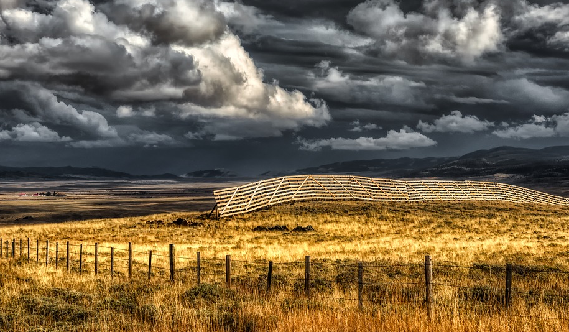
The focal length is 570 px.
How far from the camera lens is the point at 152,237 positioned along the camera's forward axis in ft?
136

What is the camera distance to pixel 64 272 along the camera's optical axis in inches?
829

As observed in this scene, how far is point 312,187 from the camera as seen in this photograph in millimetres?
67116

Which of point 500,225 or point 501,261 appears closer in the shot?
point 501,261

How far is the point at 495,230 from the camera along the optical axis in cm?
4400

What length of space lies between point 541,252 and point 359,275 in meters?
17.5

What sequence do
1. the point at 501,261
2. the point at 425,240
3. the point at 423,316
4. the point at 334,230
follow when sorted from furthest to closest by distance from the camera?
the point at 334,230
the point at 425,240
the point at 501,261
the point at 423,316

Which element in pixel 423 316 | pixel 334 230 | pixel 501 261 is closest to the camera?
pixel 423 316

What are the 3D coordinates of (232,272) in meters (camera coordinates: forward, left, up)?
(21.32, 1.94, -3.93)

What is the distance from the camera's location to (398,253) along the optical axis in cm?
2760

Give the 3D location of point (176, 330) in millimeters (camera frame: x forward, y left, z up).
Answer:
(11114, 2076, -3170)

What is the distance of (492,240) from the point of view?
119ft

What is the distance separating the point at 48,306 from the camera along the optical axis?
45.4ft

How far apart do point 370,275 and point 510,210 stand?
150ft

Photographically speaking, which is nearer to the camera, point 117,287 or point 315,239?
point 117,287

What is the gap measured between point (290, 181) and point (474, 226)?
25810mm

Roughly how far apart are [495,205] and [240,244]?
40.6 metres

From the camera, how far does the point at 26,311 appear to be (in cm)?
1374

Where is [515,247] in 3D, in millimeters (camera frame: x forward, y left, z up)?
(30716, -12201, -4295)

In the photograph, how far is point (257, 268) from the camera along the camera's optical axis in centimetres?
2216

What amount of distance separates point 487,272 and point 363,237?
1885 centimetres

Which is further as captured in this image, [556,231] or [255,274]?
[556,231]

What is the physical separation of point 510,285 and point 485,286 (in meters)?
2.88
